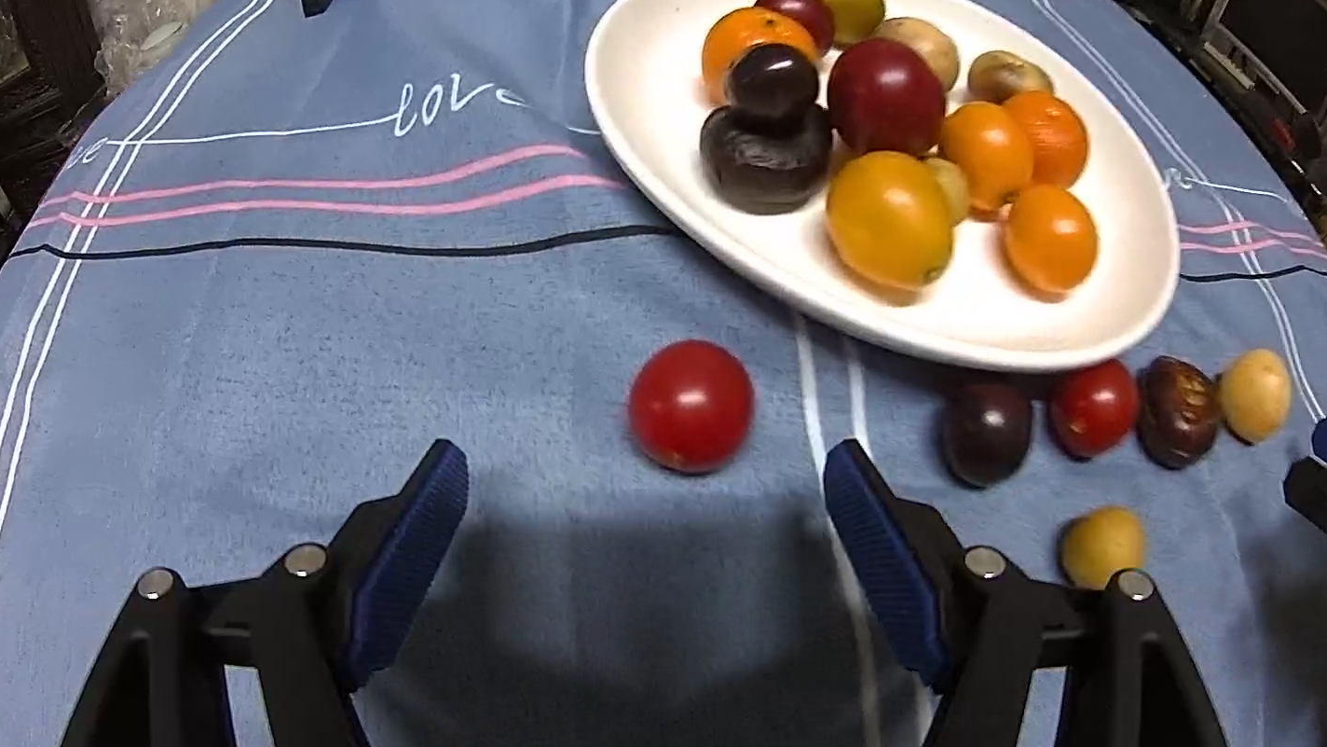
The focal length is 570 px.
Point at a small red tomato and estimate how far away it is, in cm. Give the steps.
Location: (692, 391)
Opposite edges: (668, 467), (713, 344)
Apparent size = √((713 − 668)² + (467 − 344)²) = 131 px
Physical size ≈ 3.1 cm
Distance from the camera = focal length × physical size ÷ apparent size = 570 × 3.1 ÷ 131 = 13.5 cm
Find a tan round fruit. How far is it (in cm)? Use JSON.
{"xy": [1107, 542], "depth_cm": 10.3}
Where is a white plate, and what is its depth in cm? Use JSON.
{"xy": [646, 91], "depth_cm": 21.2}
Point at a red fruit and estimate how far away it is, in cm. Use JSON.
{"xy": [884, 100], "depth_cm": 15.6}
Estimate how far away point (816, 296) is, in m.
0.132
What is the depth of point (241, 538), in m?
0.117
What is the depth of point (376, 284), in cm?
16.8
